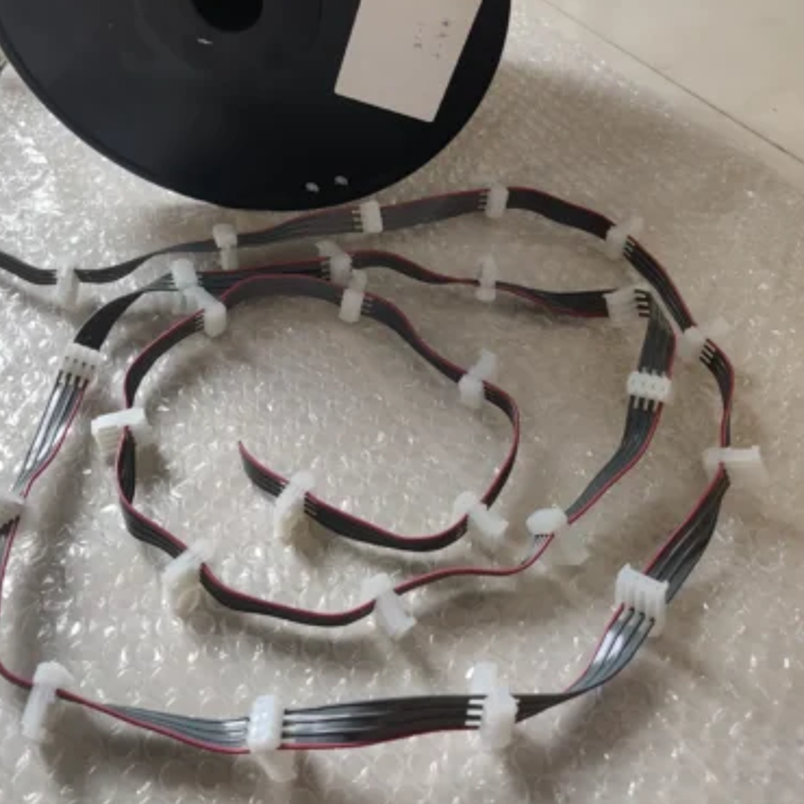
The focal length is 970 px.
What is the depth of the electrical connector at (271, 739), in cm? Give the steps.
Opposite edges: (259, 696), (285, 784)
Real size ≈ 2.9 cm
Size in the image = √((285 − 259)² + (784 − 696)²) = 92 px
Depth = focal length × real size / size in the image = 970 × 2.9 / 92 = 30.6 cm
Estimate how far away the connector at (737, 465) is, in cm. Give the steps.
Opposite edges: (703, 466), (764, 465)
Real size ≈ 2.4 cm
Size in the image = √((764 − 703)² + (466 − 465)²) = 61 px
Depth = focal length × real size / size in the image = 970 × 2.4 / 61 = 38.2 cm
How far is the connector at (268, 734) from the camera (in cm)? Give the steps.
Opposite edges: (258, 696), (284, 784)
Real size ≈ 2.9 cm
Size in the image = √((284 − 258)² + (784 − 696)²) = 92 px
Depth = focal length × real size / size in the image = 970 × 2.9 / 92 = 30.6 cm
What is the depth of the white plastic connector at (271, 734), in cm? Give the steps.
Opposite edges: (258, 697), (283, 784)
Real size ≈ 2.9 cm
Size in the image = √((283 − 258)² + (784 − 697)²) = 91 px
Depth = focal length × real size / size in the image = 970 × 2.9 / 91 = 30.9 cm
